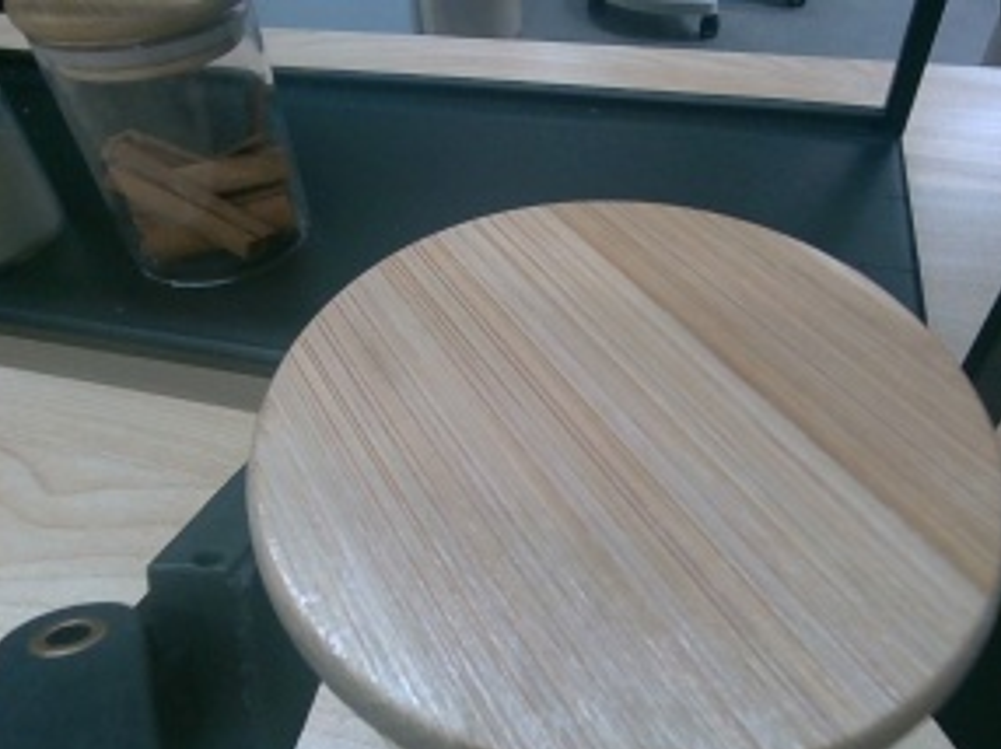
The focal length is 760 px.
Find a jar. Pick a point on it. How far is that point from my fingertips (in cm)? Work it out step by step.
Where the fingertips would meet: pixel (595, 464), depth ≈ 11.2 cm
Jar: pixel (155, 71), depth ≈ 20.2 cm
Forward = object depth - fingertip depth = 20.2 - 11.2 = 9.0 cm
Right of the fingertips ≈ -11.0 cm
Down from the fingertips ≈ -10.0 cm
Distance = √(forward² + right² + down²) = √(9.0² + (-11.0)² + (-10.0)²) = 17.4 cm
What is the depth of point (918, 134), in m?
0.330
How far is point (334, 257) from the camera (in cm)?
26.0
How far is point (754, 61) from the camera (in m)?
0.393
